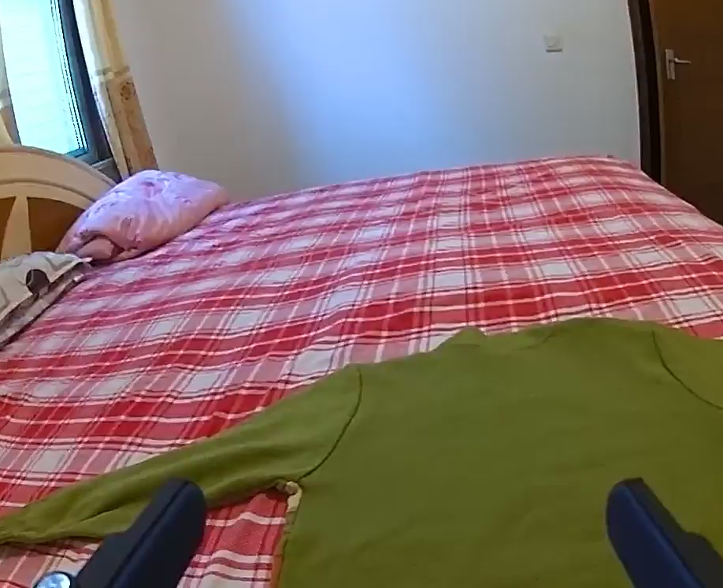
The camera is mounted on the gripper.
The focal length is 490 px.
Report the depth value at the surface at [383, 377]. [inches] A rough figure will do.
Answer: 20 inches from the camera.
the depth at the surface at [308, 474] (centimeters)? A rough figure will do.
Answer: The surface at [308, 474] sits about 40 centimeters away.
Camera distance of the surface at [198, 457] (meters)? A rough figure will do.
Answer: 0.44 meters.
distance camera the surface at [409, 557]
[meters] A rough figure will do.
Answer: 0.30 meters.
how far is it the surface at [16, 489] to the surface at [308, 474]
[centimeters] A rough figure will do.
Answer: Approximately 40 centimeters.
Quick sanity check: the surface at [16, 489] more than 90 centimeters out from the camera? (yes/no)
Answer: No
